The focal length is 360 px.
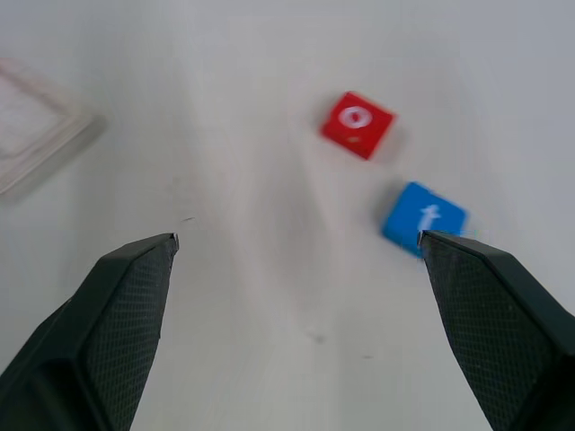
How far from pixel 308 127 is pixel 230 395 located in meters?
0.143

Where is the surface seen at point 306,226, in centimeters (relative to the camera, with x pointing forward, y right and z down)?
(18.3, 1.2, 0.6)

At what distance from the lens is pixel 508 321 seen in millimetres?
65

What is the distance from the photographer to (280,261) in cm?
17.6

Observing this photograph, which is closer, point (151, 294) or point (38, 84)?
point (151, 294)

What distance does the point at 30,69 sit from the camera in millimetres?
207

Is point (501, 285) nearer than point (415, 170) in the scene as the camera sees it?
Yes

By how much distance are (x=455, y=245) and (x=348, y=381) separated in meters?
0.097

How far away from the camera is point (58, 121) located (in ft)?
0.647

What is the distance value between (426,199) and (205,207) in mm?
113

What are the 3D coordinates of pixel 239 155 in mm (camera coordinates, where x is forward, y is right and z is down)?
(197, -24, -33)

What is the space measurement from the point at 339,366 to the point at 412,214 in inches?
3.21

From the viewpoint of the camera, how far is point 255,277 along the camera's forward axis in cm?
17.2

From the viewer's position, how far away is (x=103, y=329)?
0.199ft

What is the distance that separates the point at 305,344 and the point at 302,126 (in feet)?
0.389

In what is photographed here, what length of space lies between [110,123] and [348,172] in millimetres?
137

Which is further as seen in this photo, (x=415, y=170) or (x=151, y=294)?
(x=415, y=170)

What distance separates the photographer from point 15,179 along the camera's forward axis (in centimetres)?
18.3

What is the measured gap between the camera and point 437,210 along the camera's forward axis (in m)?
0.177

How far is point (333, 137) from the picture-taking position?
0.656 feet

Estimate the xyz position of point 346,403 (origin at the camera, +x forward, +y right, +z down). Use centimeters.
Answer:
(15.1, 2.7, 8.1)
